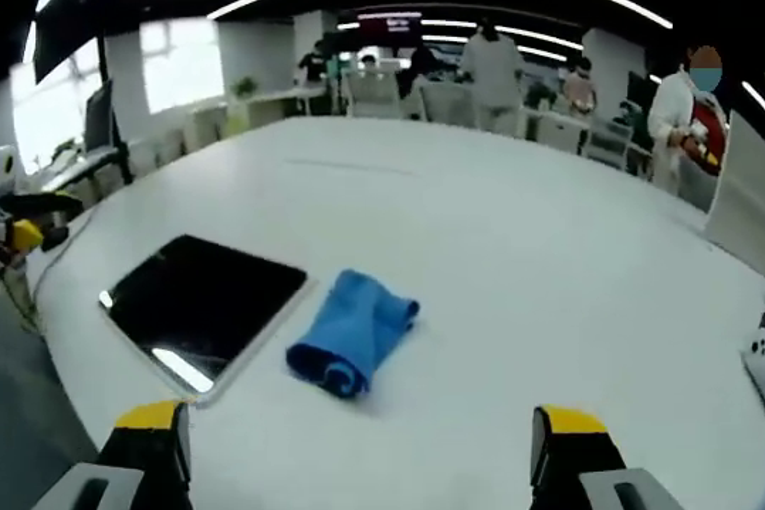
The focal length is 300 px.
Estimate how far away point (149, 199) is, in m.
0.532
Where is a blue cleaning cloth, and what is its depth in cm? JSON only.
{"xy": [362, 323], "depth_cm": 20.4}
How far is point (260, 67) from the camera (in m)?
4.826
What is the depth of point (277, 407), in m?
0.184
